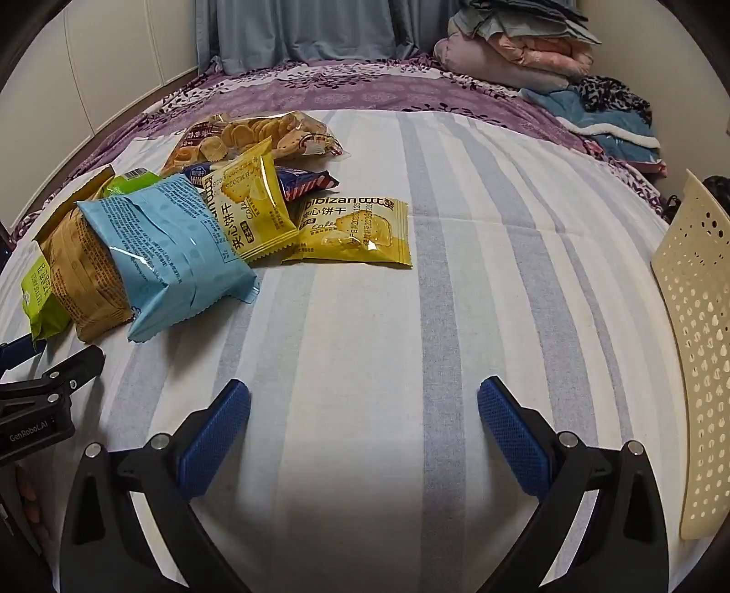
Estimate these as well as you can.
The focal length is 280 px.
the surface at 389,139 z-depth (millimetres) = 263
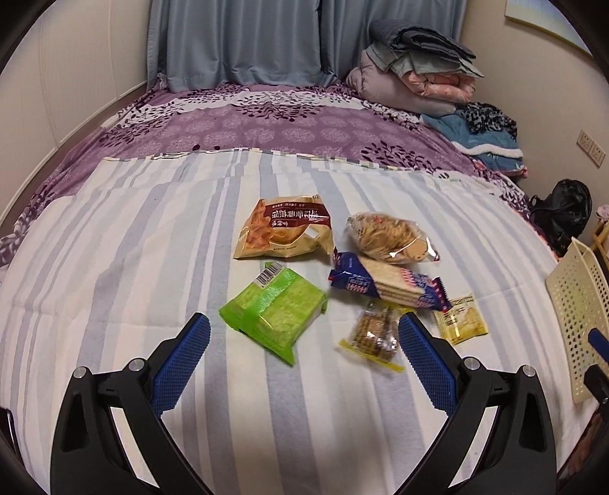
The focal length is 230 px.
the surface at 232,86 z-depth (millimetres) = 967
